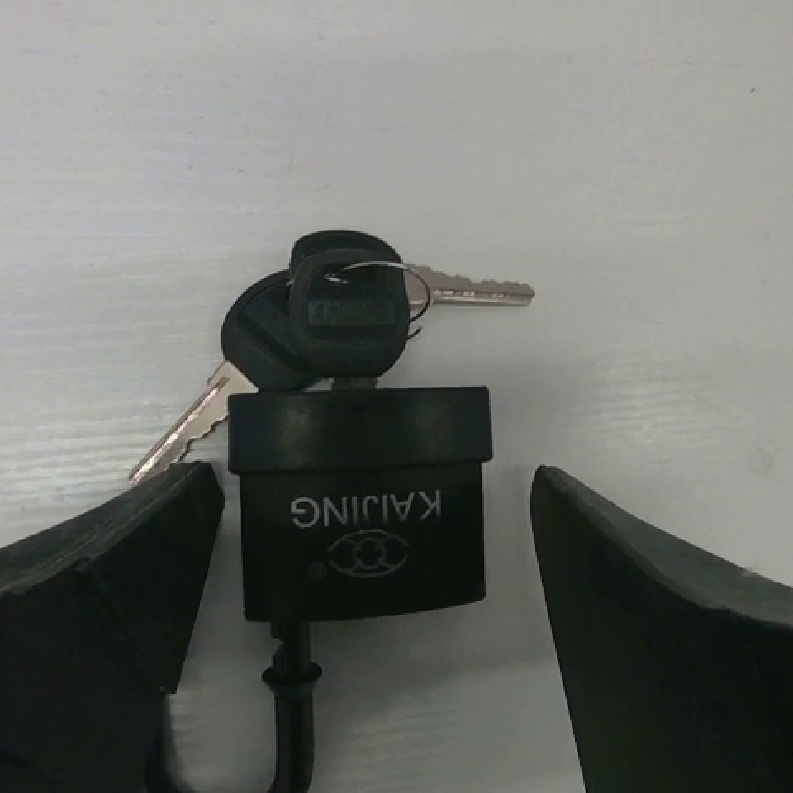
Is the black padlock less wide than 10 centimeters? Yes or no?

Yes

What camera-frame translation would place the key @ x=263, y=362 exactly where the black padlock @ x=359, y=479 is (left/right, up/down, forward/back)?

Right: 2.2 centimeters, then down: 2.5 centimeters, then back: 1.5 centimeters

